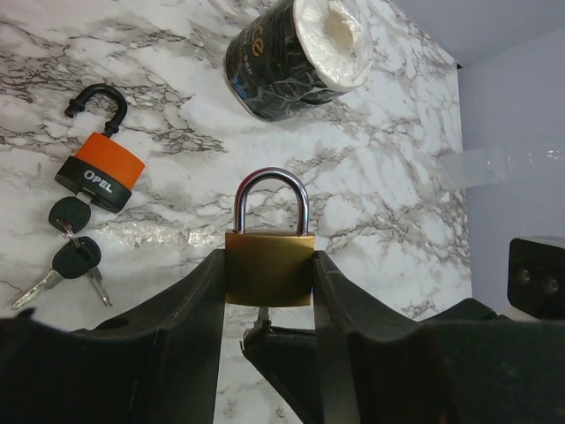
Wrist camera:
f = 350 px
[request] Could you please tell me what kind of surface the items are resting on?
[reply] A white and grey marble-patterned surface
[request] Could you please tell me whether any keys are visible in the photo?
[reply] Yes, there are keys on the left.
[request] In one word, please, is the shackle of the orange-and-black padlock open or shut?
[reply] Open
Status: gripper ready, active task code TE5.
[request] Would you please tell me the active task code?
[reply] The active task code is TE5.
[request] Is the small brass padlock at (269, 269) or point (536, 210) the nearer one? Return JSON.
[reply] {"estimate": "small brass padlock at (269, 269)"}
